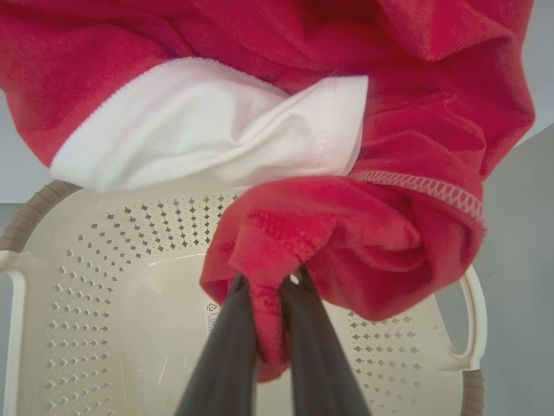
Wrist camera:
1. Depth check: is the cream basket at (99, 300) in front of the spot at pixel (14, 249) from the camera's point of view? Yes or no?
no
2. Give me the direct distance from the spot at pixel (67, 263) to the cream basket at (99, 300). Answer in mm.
49 millimetres
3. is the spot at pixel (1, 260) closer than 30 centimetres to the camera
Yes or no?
yes
